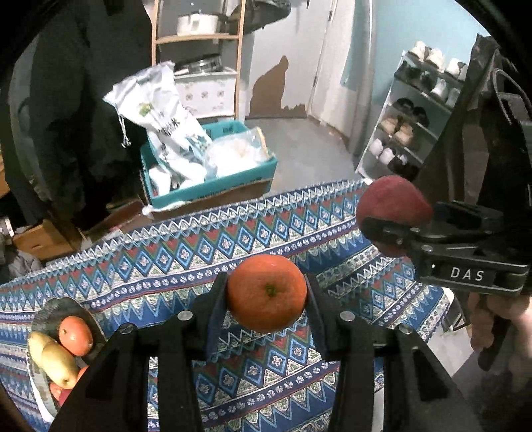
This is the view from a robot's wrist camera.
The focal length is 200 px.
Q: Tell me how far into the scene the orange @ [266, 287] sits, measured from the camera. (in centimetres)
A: 9.3 centimetres.
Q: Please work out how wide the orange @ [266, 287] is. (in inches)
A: 1.6 inches.
